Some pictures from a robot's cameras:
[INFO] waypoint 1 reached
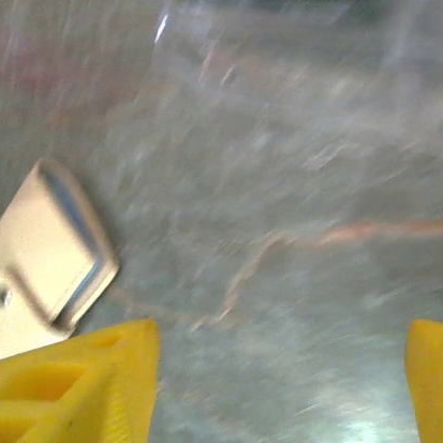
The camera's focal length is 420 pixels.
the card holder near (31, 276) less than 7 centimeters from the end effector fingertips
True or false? false
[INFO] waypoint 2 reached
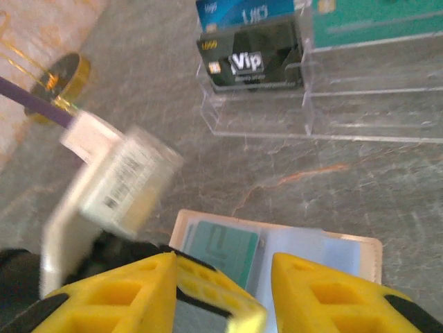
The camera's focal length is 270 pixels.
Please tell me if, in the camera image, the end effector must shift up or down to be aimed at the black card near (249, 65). up
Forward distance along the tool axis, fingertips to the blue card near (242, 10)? 17.9 centimeters
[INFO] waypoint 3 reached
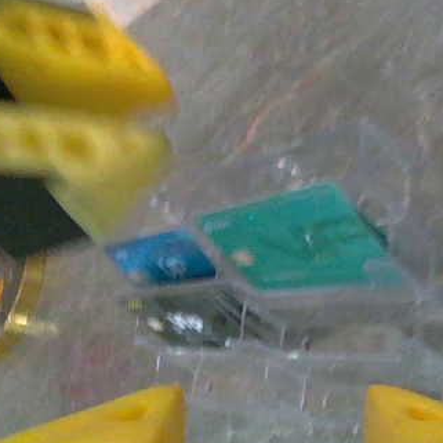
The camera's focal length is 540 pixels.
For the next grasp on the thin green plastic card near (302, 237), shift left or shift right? right
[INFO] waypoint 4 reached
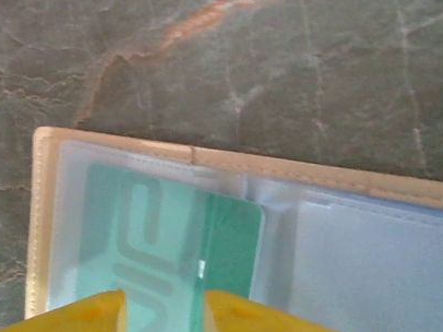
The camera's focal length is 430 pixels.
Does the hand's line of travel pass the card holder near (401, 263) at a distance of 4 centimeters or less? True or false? false
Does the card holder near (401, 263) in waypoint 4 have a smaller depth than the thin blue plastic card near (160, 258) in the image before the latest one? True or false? true
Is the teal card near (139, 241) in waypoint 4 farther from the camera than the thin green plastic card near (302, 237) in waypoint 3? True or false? false
